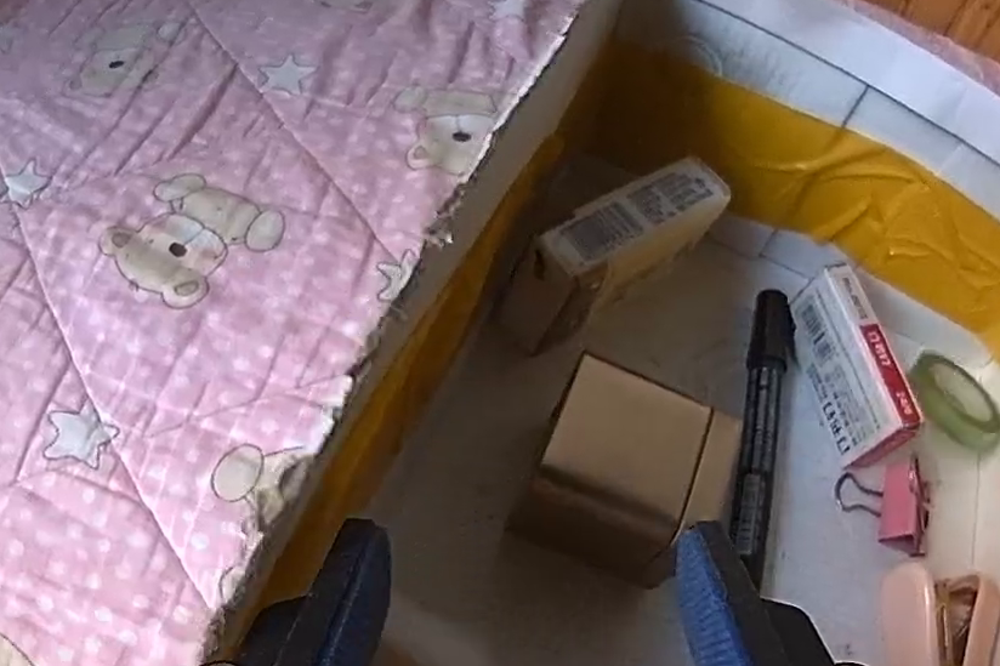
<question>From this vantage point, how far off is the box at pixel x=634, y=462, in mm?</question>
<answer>199</answer>
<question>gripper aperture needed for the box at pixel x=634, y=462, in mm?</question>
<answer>53</answer>
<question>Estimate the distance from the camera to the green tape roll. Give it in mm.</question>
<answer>289</answer>
